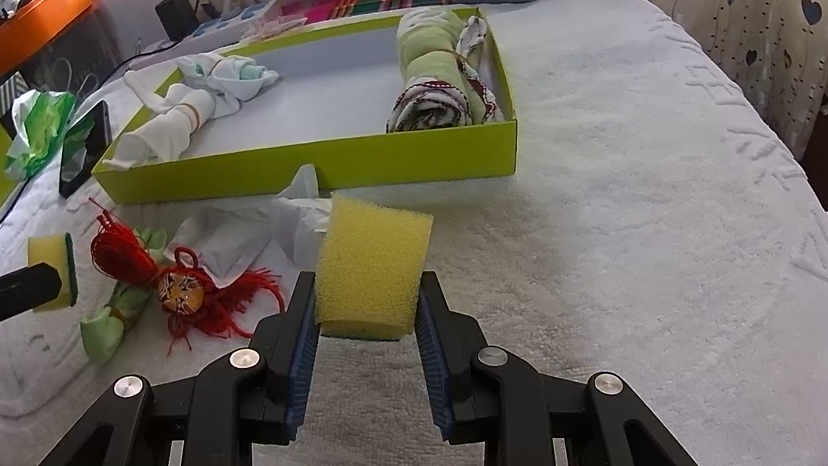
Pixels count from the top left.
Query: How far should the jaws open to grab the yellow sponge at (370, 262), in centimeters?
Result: 3.1 cm
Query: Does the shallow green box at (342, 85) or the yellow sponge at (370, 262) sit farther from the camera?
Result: The shallow green box
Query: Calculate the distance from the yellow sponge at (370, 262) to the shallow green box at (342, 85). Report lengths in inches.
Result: 7.6 in
